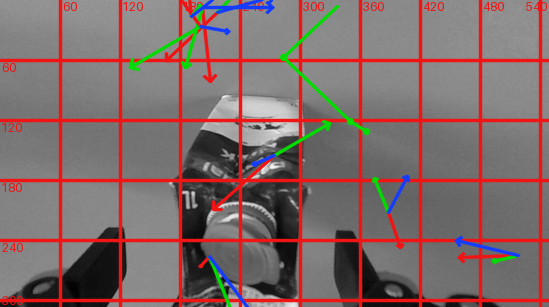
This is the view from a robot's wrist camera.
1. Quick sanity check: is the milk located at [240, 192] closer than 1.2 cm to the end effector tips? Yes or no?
no
